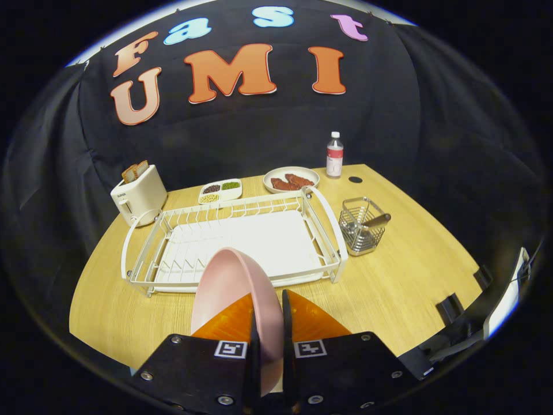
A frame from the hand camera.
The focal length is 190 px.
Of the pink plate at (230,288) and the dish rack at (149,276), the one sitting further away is the dish rack.
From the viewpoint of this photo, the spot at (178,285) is 255 millimeters away.
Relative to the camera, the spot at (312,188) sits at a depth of 377 millimeters.
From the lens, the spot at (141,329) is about 211 millimeters away.
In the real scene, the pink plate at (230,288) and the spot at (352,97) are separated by 869 millimeters, point to point.
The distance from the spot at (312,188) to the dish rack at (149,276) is 400 millimeters.
